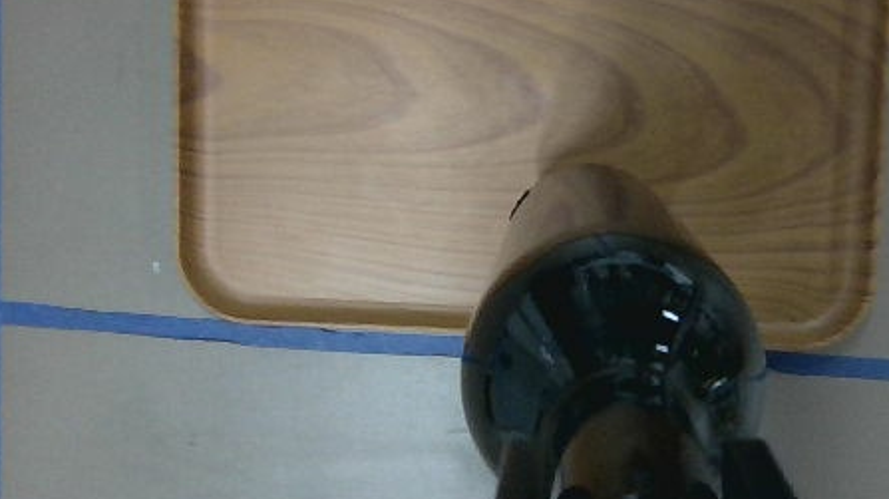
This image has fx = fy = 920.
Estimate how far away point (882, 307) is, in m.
0.414
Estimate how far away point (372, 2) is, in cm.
40.3
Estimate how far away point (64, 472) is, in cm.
42.6
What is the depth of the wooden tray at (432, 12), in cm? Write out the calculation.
Actual size ≈ 31.0 cm
Edge pixels: (179, 63), (883, 94)
Apparent size = √((883 − 179)² + (94 − 63)²) = 705 px
Distance = focal length × actual size ÷ apparent size = 920 × 31.0 ÷ 705 = 40.5 cm
